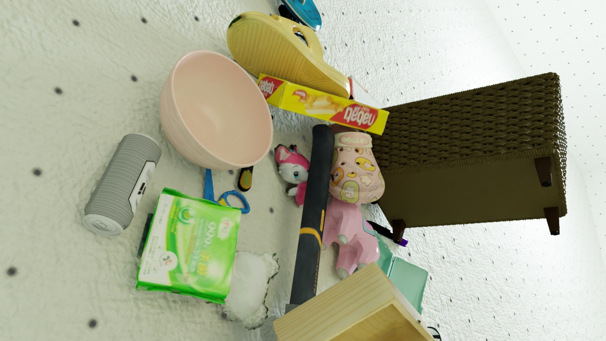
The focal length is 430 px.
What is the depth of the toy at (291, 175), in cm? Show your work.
Edges: (283, 145), (299, 207)
Actual size parallel to the image plane: about 9.7 cm
Size in pixels = sqrt((299 - 283)^2 + (207 - 145)^2) = 64 px
Distance from the camera = focal length * actual size / size in pixels = 430 * 9.7 / 64 = 65.2 cm
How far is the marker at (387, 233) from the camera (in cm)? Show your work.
Edges: (366, 221), (407, 244)
Actual size parallel to the image plane: about 8.7 cm
Size in pixels = sqrt((407 - 366)^2 + (244 - 221)^2) = 47 px
Distance from the camera = focal length * actual size / size in pixels = 430 * 8.7 / 47 = 79.6 cm
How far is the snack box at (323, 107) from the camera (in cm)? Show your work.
Edges: (258, 87), (385, 125)
Actual size parallel to the image plane: about 20.8 cm
Size in pixels = sqrt((385 - 258)^2 + (125 - 87)^2) = 133 px
Distance from the camera = focal length * actual size / size in pixels = 430 * 20.8 / 133 = 67.2 cm
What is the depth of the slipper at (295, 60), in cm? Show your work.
Edges: (229, 50), (347, 79)
Actual size parallel to the image plane: about 19.6 cm
Size in pixels = sqrt((347 - 229)^2 + (79 - 50)^2) = 122 px
Distance from the camera = focal length * actual size / size in pixels = 430 * 19.6 / 122 = 69.1 cm
